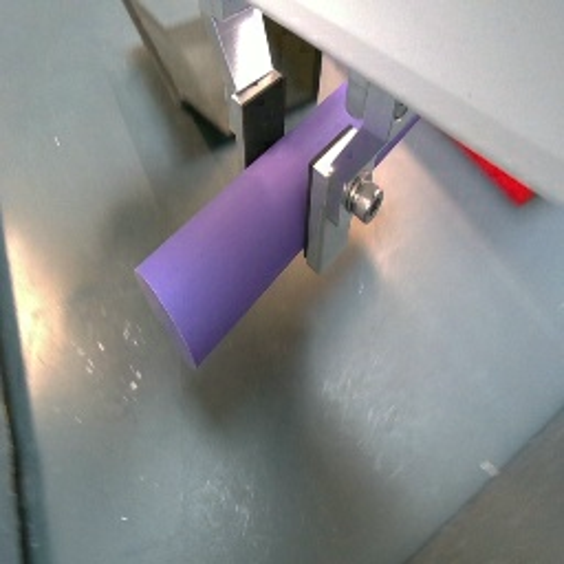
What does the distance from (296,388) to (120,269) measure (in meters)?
0.111

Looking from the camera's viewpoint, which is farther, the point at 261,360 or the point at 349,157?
the point at 261,360

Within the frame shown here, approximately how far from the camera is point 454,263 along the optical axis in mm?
200

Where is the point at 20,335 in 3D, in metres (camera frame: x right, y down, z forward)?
(-0.131, 0.021, 0.175)

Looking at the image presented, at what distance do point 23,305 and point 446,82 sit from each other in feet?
0.685

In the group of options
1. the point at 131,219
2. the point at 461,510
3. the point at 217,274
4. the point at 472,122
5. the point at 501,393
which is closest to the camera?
the point at 472,122

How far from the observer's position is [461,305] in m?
0.188

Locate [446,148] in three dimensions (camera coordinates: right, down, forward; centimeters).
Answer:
(12.1, -7.1, 24.2)

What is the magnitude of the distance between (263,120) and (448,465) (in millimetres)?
141

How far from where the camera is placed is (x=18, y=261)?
19.5 cm

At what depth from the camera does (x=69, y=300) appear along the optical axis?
0.185 m

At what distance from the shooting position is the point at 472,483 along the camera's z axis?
14.9 centimetres

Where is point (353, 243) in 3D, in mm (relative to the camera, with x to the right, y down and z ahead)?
(46, -17, 204)

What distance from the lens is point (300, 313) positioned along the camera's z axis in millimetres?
184

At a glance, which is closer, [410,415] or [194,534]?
[194,534]

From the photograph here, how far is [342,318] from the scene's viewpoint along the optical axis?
18.3 centimetres

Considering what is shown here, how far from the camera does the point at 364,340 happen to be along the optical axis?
0.583 ft

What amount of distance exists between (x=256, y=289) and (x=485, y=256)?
0.150m

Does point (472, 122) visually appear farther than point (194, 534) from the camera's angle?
No

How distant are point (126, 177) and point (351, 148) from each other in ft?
0.531

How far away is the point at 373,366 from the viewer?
0.564ft

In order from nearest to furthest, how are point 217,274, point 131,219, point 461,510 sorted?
point 217,274, point 461,510, point 131,219

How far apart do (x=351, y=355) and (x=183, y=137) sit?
161 millimetres
